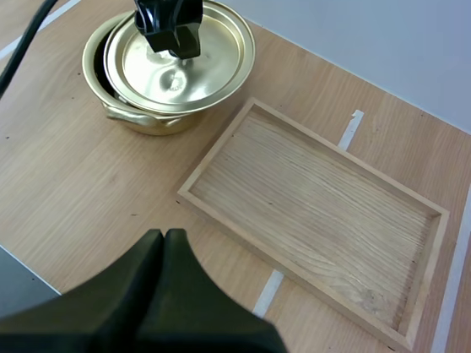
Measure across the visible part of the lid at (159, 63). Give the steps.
Real span ≈ 16.5 cm
Edge pixels: (107, 76), (253, 42)
Span in pixels = √((253 − 107)² + (76 − 42)²) = 150 px
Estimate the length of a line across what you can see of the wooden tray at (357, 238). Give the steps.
Real span ≈ 26.0 cm
Edge pixels: (218, 141), (429, 286)
Span in pixels = √((429 − 218)² + (286 − 141)²) = 256 px
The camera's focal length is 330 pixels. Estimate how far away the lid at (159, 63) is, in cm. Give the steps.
Depth = focal length × real span / span in pixels = 330 × 16.5 / 150 = 36.3 cm
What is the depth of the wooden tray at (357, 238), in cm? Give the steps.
Depth = focal length × real span / span in pixels = 330 × 26.0 / 256 = 33.5 cm
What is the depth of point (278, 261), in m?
0.324
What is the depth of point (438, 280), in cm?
34.8
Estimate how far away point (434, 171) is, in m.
0.413
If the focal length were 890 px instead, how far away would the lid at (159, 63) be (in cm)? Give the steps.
Depth = focal length × real span / span in pixels = 890 × 16.5 / 150 = 97.9 cm
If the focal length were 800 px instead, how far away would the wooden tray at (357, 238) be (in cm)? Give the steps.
Depth = focal length × real span / span in pixels = 800 × 26.0 / 256 = 81.2 cm
